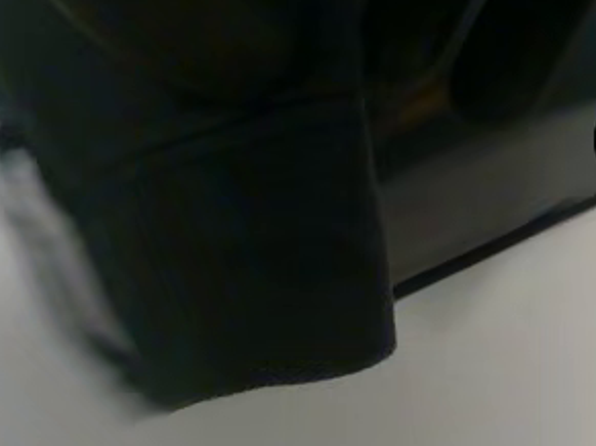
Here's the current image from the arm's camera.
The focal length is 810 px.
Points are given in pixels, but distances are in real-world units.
Find the distance between point (x=3, y=369) and point (x=244, y=426).
Roughly 5.3 cm

Camera-to-point (x=244, y=426) range?
Roughly 18.9 cm

From the camera, how far is point (x=437, y=244)?
Roughly 21.4 cm

Depth to point (x=541, y=363), please.
Roughly 21.3 cm

Camera-to-point (x=467, y=299) range?
Roughly 21.2 cm

Is it point (x=3, y=369) or point (x=476, y=256) that's closer to the camera?
Point (x=3, y=369)

If you stretched a string from point (x=351, y=404) straight to point (x=541, y=363), how long would it be?
Roughly 5.4 cm

